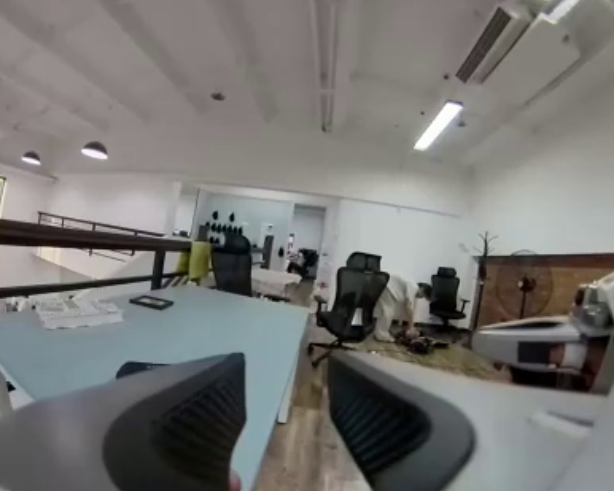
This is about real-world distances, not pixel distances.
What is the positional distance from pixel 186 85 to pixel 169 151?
1514mm

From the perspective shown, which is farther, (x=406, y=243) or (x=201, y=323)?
(x=406, y=243)

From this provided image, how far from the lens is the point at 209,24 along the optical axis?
6.941ft

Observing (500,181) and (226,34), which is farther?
(500,181)

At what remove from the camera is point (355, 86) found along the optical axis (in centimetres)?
301.2

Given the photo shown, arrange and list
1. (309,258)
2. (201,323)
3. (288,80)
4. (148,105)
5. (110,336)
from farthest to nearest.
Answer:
(309,258)
(148,105)
(288,80)
(201,323)
(110,336)

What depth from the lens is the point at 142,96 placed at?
3.439 m

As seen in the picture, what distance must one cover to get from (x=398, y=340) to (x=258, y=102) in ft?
14.043

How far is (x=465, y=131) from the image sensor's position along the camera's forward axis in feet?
10.514

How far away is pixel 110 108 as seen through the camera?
11.577ft

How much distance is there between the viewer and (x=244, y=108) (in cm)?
393.1

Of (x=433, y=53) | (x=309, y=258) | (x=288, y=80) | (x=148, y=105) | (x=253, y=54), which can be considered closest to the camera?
(x=433, y=53)

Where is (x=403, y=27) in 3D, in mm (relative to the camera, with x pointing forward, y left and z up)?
(1878, -1049, 2265)

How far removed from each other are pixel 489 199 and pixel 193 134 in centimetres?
568.3

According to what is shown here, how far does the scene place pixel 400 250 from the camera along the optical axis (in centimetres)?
402.6

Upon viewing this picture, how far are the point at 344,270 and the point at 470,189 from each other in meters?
3.567

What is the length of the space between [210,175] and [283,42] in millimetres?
2723

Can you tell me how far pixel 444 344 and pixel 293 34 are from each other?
14.536 feet

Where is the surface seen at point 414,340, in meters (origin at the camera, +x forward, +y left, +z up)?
(2.961, -1.432, -1.273)

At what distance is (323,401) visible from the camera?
160.0 centimetres

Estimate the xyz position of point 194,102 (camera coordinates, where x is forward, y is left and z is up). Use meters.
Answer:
(3.766, 2.073, 2.680)

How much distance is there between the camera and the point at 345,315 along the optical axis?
2129mm
